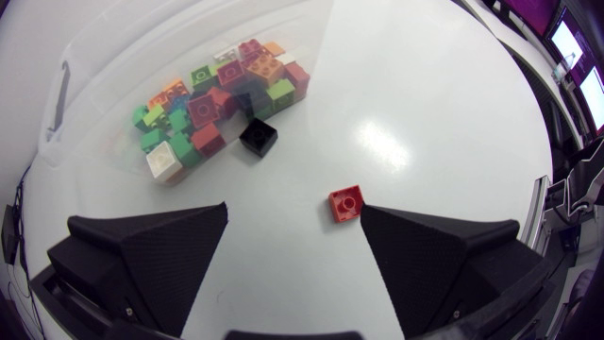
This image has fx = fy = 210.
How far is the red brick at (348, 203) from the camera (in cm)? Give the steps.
Physical size ≈ 3.6 cm
Opposite edges: (330, 209), (363, 199)
Apparent size = sqrt((363 - 330)^2 + (209 - 199)^2) = 34 px
Depth = focal length * physical size / apparent size = 210 * 3.6 / 34 = 22.2 cm
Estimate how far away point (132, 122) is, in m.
0.12
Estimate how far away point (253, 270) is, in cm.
20.2
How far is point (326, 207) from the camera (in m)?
0.23
